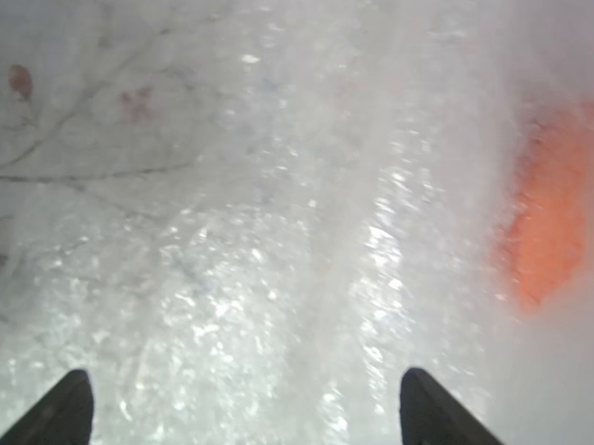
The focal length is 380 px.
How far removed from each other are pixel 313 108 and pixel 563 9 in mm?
225

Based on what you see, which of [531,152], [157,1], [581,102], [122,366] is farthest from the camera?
[581,102]

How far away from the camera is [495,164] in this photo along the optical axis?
250 mm

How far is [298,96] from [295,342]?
10.1 cm

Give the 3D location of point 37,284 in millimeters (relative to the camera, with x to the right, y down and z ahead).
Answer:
(-78, 17, 108)

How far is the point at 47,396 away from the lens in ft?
0.244

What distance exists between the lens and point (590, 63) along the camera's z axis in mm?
306

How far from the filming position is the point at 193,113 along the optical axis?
125 millimetres

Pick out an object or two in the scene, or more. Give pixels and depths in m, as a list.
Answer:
- bubble wrap (264, 190): 0.150 m

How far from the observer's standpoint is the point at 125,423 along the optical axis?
5.37 inches

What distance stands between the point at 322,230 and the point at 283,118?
0.052 m

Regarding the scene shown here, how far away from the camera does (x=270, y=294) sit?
16.3cm

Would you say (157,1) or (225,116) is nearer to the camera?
(157,1)

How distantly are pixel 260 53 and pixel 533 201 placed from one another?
24.4 cm

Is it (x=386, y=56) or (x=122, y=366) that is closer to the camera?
(x=122, y=366)

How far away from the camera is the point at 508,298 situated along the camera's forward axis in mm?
298

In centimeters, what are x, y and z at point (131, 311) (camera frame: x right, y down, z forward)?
(-5.7, 2.8, 12.8)

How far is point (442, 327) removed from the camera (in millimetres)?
252
